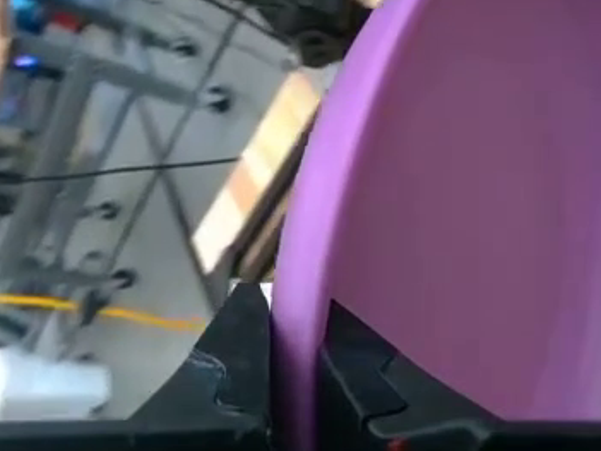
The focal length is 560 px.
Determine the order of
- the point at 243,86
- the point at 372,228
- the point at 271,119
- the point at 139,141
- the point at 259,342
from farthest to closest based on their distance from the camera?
the point at 139,141
the point at 243,86
the point at 271,119
the point at 372,228
the point at 259,342

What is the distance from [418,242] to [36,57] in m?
2.192

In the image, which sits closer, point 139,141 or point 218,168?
point 218,168

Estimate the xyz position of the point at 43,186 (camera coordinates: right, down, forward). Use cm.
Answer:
(-110.0, -16.8, 226.3)

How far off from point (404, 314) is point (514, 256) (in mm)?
52

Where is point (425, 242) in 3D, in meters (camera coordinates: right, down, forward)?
(0.029, 0.004, 0.136)

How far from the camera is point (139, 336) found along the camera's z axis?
274.7 centimetres

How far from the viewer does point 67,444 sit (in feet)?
0.112

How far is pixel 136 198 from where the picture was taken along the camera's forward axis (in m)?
3.056

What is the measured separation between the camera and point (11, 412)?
255.0 centimetres

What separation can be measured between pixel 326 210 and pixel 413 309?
0.201ft

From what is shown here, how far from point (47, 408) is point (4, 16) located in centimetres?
188.4

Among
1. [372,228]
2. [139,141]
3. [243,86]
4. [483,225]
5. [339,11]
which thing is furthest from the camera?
[139,141]

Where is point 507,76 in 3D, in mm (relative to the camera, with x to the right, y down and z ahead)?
(53, -39, 149)

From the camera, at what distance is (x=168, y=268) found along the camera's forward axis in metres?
2.599

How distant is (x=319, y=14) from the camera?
0.480 metres

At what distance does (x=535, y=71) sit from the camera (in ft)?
0.517

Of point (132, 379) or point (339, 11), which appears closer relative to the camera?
point (339, 11)

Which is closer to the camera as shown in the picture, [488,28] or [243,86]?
[488,28]

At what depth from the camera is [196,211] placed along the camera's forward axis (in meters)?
2.483

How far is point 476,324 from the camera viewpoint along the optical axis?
0.157 m

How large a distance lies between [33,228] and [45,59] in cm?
80.2
